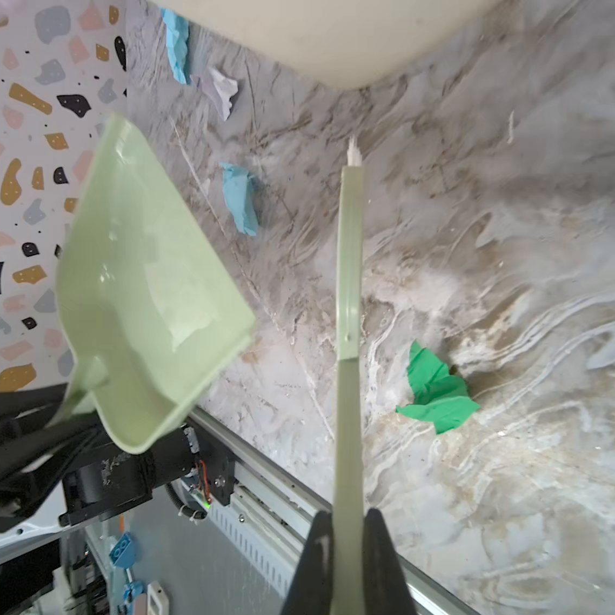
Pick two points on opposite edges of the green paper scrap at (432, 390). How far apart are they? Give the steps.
Real span ~ 4.2 cm
Edges: (409, 417), (449, 371)
Span in the image = sqrt((449 - 409)**2 + (417 - 371)**2) = 61 px
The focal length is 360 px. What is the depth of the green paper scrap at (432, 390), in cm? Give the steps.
Depth = focal length * real span / span in the image = 360 * 4.2 / 61 = 24.8 cm
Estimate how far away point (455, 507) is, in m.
0.267
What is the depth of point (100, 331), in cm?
22.0
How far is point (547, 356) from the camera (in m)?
0.219
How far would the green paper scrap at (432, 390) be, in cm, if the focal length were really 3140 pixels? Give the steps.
Depth = focal length * real span / span in the image = 3140 * 4.2 / 61 = 216.2 cm
